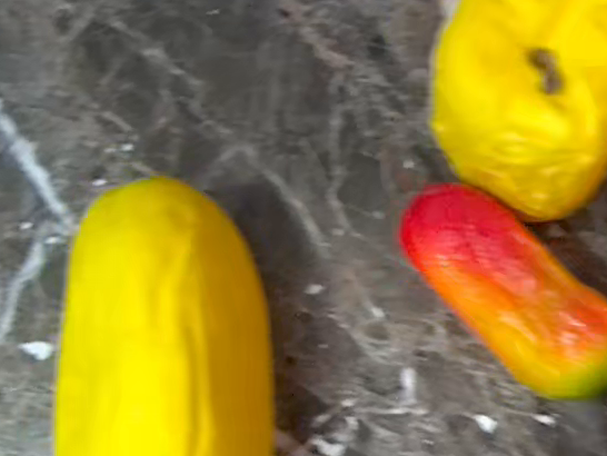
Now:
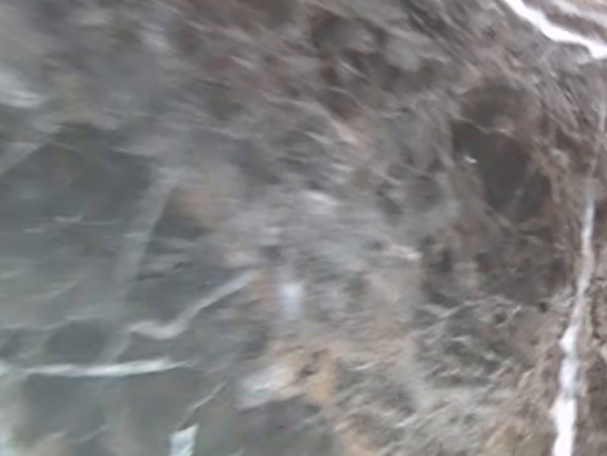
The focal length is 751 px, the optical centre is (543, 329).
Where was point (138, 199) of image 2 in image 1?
out of view
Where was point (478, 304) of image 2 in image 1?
out of view
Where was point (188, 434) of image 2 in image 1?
out of view
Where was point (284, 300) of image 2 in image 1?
out of view
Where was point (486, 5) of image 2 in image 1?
out of view
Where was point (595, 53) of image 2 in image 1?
out of view
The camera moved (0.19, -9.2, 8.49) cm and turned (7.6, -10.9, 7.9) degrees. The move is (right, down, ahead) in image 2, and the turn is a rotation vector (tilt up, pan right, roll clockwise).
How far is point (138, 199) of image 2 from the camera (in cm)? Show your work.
In image 1: out of view, so can't triangulate
Estimated depth ≈ 23.1 cm
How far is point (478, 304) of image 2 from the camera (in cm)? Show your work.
In image 1: out of view, so can't triangulate
Estimated depth ≈ 21.0 cm
